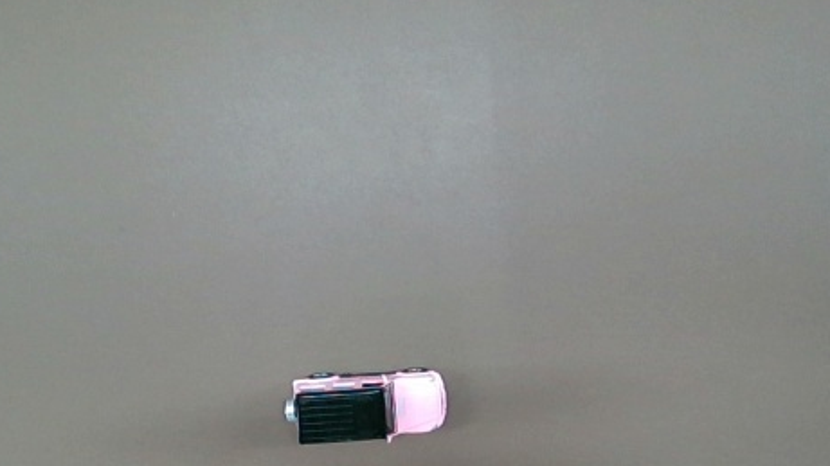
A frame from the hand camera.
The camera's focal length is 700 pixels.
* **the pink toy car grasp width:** 0.054 m
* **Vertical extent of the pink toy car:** 0.043 m
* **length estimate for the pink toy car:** 0.131 m
